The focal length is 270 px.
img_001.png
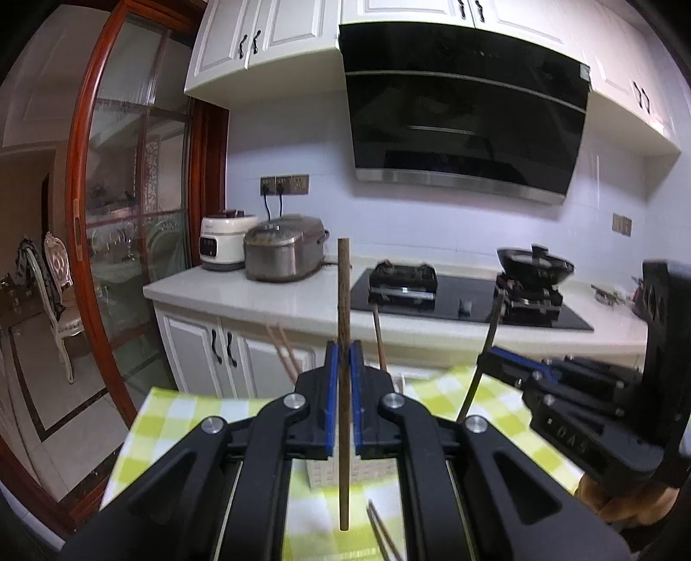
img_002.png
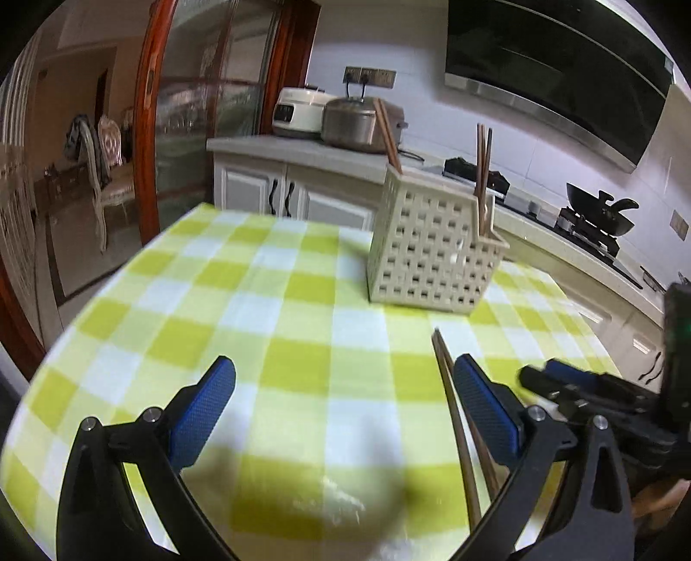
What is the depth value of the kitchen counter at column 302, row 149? 0.714 m
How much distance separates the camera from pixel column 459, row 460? 0.161 m
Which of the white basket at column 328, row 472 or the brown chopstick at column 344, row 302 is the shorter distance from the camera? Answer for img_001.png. the brown chopstick
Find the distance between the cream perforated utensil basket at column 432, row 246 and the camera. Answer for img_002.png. 0.264 m
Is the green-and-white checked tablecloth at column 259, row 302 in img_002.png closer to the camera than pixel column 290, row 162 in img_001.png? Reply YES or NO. YES
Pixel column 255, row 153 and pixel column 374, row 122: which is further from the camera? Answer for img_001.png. pixel column 255, row 153
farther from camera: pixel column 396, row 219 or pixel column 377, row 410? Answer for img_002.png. pixel column 396, row 219
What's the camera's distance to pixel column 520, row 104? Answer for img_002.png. 0.684 m
